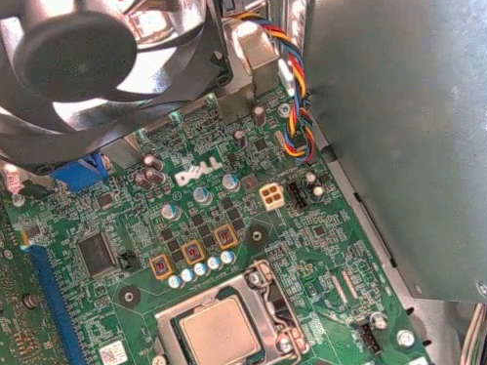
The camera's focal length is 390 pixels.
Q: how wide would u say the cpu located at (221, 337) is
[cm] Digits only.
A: 3.4
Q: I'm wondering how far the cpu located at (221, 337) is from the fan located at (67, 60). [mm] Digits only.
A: 139
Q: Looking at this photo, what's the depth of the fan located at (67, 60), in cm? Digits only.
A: 11.5
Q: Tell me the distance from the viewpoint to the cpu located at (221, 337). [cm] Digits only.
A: 19.5
